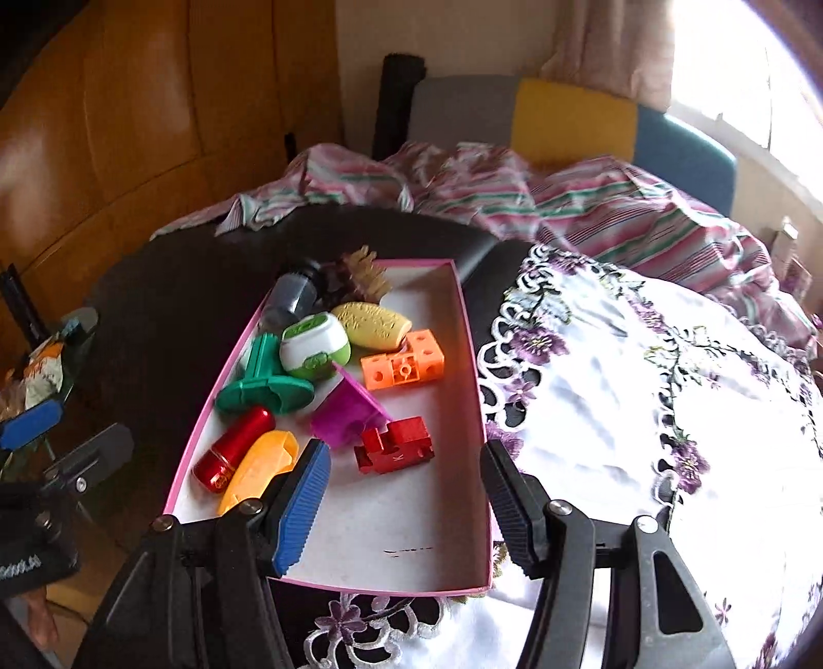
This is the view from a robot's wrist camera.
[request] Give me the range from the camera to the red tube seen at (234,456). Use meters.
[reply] 0.177 meters.
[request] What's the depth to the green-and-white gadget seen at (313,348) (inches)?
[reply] 8.2 inches.
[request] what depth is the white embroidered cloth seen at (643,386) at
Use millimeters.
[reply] 241 millimeters.
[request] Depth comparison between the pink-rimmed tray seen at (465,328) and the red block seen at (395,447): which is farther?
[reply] The pink-rimmed tray.
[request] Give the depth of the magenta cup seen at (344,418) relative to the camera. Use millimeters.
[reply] 187 millimeters.
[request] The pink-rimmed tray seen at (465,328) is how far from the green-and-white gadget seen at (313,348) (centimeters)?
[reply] 11.6 centimeters.
